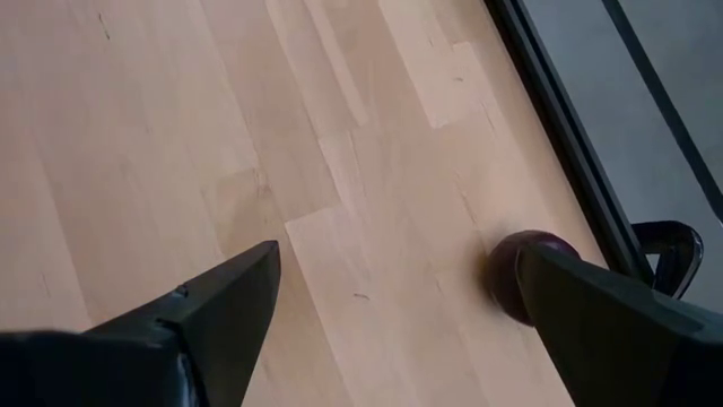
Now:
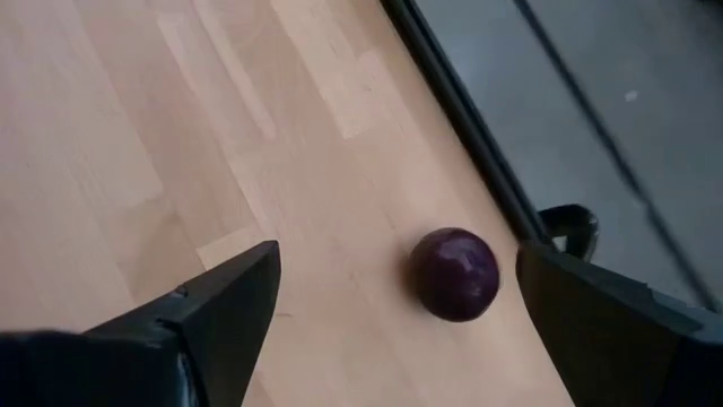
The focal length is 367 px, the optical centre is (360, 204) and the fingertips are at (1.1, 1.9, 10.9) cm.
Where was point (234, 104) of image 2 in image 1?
[329, 86]
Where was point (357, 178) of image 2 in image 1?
[442, 169]
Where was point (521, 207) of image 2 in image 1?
[612, 217]
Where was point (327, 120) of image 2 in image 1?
[416, 108]
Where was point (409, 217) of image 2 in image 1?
[491, 214]
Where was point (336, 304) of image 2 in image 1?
[410, 293]
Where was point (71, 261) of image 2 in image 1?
[174, 219]
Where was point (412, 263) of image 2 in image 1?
[492, 263]
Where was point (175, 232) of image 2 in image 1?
[266, 204]
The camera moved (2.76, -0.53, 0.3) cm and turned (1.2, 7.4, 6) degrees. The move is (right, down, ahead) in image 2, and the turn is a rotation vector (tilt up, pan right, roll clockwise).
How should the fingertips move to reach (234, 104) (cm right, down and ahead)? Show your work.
In image 1: (329, 86)
Lens distortion: small
Corrected for the turn = (329, 86) rotated by (-1.2, -7.4, -6) degrees = (269, 98)
Disparity in x = 269 − 234 = 35 px
Pixels from centre = 269 − 360 = -91 px
Depth = (focal length × move right − pixels from centre × move ahead) / disparity = (367 × 2.76 − (-91) × 0.3) / 35 = (1012.92 − (-27.3)) / 35 = 1040.22 / 35 = 29.7 cm
Right of the camera = (x − centre x) × depth / focal length = (234 − 360) × 29.7 / 367 = -10.2 cm
Down from the camera = (y − centre y) × depth / focal length = (104 − 204) × 29.7 / 367 = -8.1 cm
From the fingertips = (right, down, depth) − fingertips = (-10.2, -8.1, 29.7) − (1.1, 1.9, 10.9) = (-11.3, -10.0, 18.8) cm
Between the fingers? no
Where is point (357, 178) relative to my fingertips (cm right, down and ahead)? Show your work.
In image 1: (442, 169)
Lens distortion: small
Corrected for the turn = (442, 169) rotated by (-1.2, -7.4, -6) degrees = (390, 172)
Disparity in x = 390 − 357 = 33 px
Pixels from centre = 390 − 360 = 30 px
Depth = (focal length × move right − pixels from centre × move ahead) / disparity = (367 × 2.76 − 30 × 0.3) / 33 = (1012.92 − 9) / 33 = 1003.92 / 33 = 30.4 cm
Right of the camera = (x − centre x) × depth / focal length = (357 − 360) × 30.4 / 367 = -0.2 cm
Down from the camera = (y − centre y) × depth / focal length = (178 − 204) × 30.4 / 367 = -2.2 cm
From the fingertips = (right, down, depth) − fingertips = (-0.2, -2.2, 30.4) − (1.1, 1.9, 10.9) = (-1.3, -4.1, 19.5) cm
Between the fingers? no
